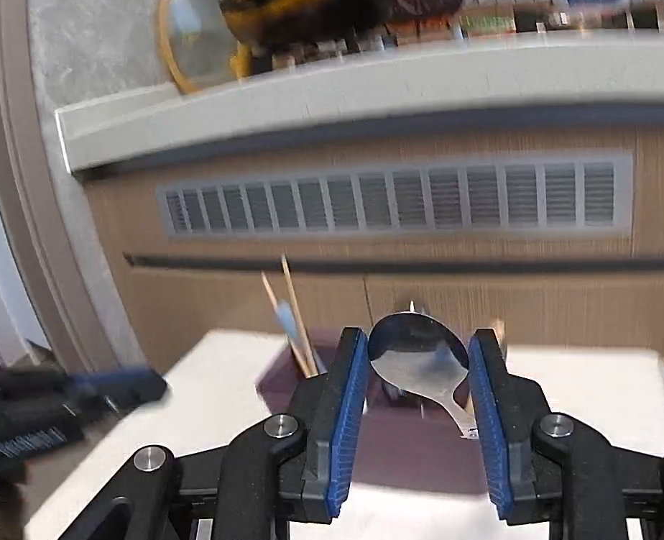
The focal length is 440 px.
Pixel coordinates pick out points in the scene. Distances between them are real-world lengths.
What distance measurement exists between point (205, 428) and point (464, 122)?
0.420 metres

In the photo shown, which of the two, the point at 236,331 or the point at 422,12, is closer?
the point at 236,331

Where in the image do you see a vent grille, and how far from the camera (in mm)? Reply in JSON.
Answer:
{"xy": [392, 200], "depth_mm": 446}

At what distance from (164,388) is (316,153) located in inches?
11.66

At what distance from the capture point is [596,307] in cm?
39.8

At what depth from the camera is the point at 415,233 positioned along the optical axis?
45.0 centimetres

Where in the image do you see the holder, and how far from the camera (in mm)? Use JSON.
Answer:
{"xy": [277, 387], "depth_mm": 363}

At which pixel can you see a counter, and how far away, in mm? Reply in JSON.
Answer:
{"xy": [421, 85], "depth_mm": 357}

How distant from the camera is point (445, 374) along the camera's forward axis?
12.8 cm

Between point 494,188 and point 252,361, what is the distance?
365 millimetres

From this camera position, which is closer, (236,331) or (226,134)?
(226,134)

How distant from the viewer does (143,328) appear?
768mm

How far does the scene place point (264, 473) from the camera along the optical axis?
0.072 metres

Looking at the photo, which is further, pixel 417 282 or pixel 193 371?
pixel 193 371

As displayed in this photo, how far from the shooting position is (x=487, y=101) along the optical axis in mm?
339

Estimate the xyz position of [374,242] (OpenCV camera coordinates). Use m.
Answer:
(0.046, -0.029, 0.476)

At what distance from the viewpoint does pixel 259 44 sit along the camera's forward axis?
647 mm

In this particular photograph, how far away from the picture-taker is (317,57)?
657mm

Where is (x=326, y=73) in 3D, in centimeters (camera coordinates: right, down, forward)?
(-1.0, -18.3, 38.9)

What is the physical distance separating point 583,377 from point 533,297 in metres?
0.102

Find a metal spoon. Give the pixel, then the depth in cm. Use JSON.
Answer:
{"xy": [417, 365], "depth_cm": 12.9}
